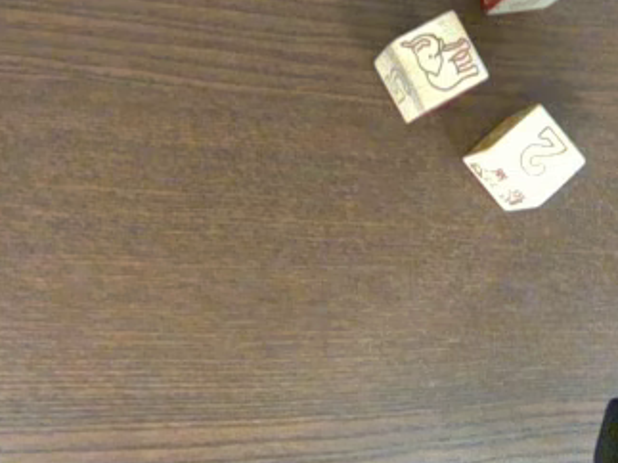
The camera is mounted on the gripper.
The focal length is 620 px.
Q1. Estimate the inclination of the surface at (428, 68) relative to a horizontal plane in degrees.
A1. 4 degrees

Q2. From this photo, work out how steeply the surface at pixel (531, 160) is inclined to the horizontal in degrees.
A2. 3 degrees

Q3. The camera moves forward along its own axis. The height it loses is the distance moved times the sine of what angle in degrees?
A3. 81 degrees

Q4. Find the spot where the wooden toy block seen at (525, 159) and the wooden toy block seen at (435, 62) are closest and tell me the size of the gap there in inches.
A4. 0.7 inches

